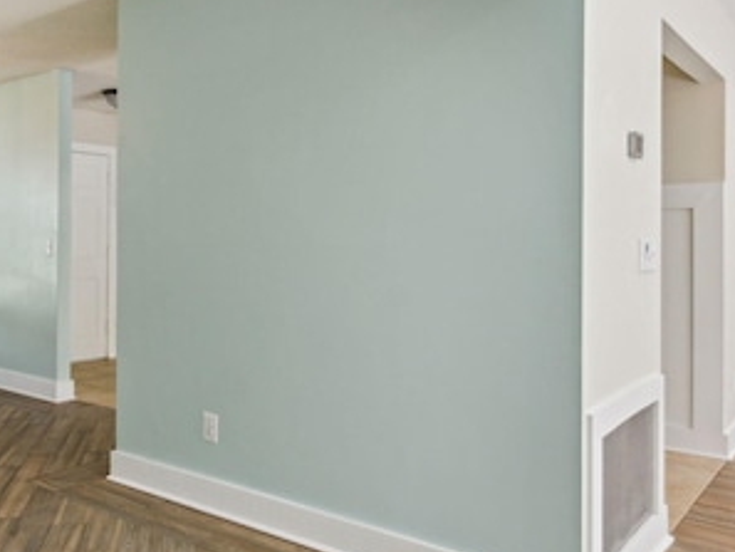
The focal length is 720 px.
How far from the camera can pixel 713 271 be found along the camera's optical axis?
4.26m

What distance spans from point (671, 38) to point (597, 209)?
1405 mm

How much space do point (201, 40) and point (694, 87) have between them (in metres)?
2.72

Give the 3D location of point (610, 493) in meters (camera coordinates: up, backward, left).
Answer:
(-0.72, -2.65, -0.76)

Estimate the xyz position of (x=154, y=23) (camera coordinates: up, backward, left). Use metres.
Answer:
(1.20, -3.25, 1.01)

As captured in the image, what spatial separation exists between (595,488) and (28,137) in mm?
4452

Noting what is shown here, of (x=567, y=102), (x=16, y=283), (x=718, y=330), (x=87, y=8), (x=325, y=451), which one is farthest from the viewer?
(x=16, y=283)

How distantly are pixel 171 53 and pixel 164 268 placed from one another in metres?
1.00

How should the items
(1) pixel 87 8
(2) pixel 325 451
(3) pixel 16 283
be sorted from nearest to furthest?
1. (2) pixel 325 451
2. (1) pixel 87 8
3. (3) pixel 16 283

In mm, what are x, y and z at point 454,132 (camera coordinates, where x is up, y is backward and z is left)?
(488, -2552, -266)

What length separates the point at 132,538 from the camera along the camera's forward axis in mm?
2776

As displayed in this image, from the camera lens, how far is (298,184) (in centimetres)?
287

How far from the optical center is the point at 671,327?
4429 mm

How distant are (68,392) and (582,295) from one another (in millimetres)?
3939

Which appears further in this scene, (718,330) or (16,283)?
(16,283)

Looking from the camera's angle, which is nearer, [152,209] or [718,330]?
[152,209]

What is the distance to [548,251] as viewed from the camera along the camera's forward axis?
95.2 inches

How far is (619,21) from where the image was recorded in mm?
2680

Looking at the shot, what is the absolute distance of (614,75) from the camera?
2633 mm

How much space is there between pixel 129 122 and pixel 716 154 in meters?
3.06

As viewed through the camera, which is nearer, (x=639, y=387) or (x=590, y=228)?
(x=590, y=228)

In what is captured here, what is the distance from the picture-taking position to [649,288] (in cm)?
304

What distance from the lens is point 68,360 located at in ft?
16.4
